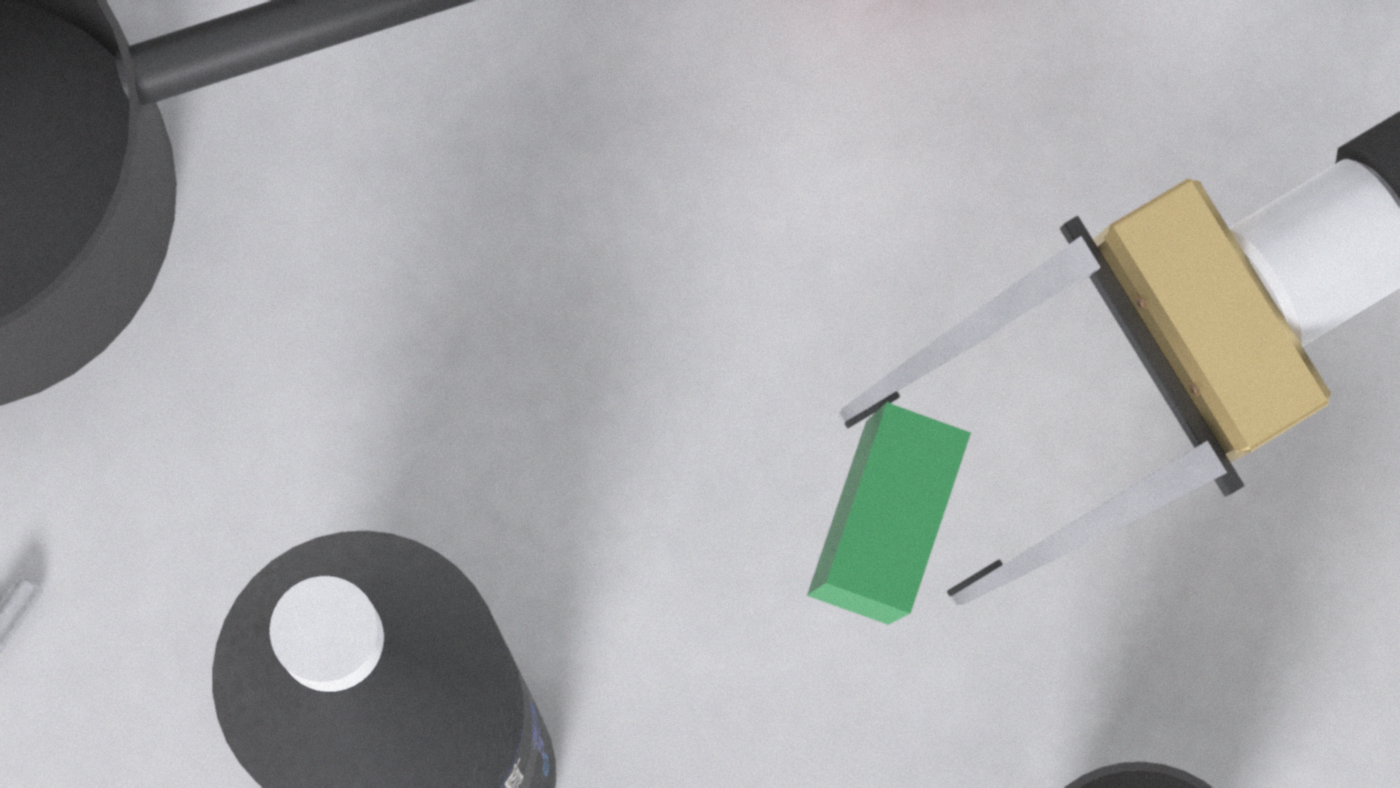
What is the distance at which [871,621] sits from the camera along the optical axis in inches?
52.42

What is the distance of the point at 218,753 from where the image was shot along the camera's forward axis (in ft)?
4.36

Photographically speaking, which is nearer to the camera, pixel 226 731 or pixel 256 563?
pixel 226 731

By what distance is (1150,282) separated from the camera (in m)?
1.22

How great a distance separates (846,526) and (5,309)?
0.36m

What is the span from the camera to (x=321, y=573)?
1.07 meters

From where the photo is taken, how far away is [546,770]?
127.4cm

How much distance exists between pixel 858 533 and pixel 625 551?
0.553 ft

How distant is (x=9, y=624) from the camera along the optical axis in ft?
4.37

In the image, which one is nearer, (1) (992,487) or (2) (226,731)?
(2) (226,731)

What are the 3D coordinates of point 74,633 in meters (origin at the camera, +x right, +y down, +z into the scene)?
(-0.229, 0.088, 1.339)

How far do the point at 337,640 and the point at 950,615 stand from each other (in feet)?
1.20

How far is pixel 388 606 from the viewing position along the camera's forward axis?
105.3 cm

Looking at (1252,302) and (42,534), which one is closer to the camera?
(1252,302)

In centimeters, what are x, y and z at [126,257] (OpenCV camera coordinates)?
(-20.7, -4.9, 131.7)

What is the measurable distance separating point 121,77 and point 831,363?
280mm

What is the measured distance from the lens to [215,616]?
4.394 feet
